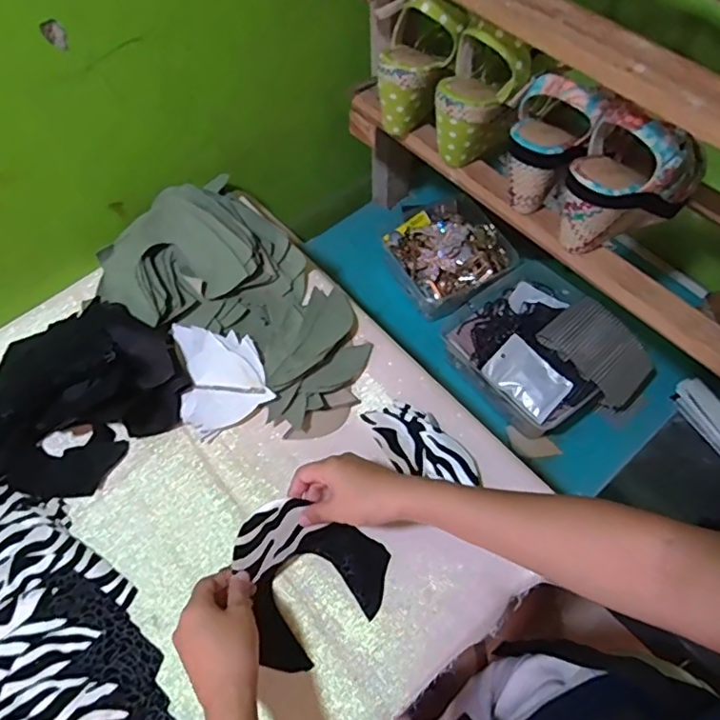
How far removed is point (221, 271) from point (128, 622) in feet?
1.236

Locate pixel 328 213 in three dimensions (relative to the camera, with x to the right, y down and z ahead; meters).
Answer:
(-0.054, -0.246, 0.957)

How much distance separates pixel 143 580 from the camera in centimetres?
55.2

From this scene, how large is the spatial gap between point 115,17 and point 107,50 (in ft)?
0.103

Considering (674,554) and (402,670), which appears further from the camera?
(402,670)

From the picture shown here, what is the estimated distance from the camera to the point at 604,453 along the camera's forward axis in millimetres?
735

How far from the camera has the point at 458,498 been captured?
1.483ft

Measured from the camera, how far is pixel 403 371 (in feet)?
2.092

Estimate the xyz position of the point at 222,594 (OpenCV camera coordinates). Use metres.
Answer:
(-0.116, 0.197, 0.477)

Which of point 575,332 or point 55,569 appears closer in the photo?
point 55,569

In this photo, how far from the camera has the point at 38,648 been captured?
51.5 centimetres

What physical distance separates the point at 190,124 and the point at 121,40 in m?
0.128

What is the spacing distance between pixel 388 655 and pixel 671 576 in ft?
0.906

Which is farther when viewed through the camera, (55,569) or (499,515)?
(55,569)

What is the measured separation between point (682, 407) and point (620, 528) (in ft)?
1.405

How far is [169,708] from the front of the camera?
1.640ft

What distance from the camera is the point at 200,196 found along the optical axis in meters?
0.666

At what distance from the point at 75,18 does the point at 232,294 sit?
0.990 feet

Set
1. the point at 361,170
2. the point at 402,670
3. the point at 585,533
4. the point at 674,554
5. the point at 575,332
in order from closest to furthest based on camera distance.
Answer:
the point at 674,554
the point at 585,533
the point at 402,670
the point at 575,332
the point at 361,170

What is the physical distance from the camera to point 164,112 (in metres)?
0.647

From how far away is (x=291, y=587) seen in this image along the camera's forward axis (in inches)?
21.53

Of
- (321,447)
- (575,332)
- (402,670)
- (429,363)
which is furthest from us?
(429,363)

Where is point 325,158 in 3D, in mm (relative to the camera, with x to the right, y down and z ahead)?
(-55, -319, 899)
